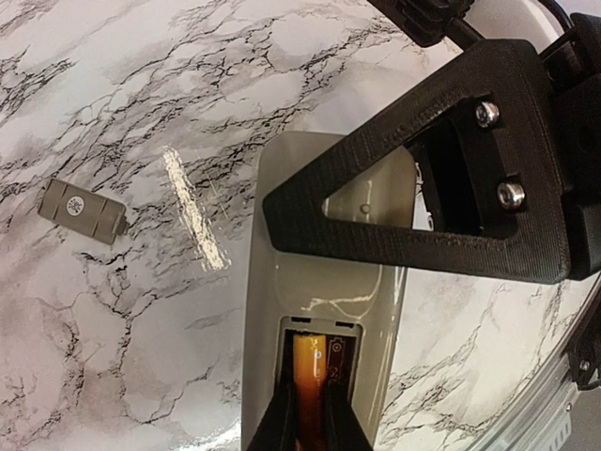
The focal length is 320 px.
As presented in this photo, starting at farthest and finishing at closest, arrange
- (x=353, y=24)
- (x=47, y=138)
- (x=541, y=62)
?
(x=353, y=24) → (x=47, y=138) → (x=541, y=62)

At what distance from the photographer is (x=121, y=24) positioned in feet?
0.556

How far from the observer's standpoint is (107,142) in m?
0.157

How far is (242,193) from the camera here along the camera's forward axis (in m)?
0.174

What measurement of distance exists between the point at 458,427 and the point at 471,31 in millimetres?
243

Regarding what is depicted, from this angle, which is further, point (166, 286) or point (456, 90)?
point (166, 286)

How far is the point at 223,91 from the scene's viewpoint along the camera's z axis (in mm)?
181

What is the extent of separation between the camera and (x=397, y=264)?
3.01 inches

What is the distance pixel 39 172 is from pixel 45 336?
0.317 feet

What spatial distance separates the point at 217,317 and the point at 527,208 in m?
0.147

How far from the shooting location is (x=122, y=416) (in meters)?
0.134

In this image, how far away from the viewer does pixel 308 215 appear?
0.264ft

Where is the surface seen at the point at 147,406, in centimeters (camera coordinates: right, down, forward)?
(-8.6, 9.5, 14.0)

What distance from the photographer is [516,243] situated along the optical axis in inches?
2.56

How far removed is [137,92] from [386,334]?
191 millimetres

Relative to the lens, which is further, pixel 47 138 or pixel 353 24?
pixel 353 24

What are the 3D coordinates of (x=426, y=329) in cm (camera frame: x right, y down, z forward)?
(7.8, 6.3, 19.0)

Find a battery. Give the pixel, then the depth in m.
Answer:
(308, 371), 0.086 m

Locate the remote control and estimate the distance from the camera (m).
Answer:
(291, 291), 0.088 m
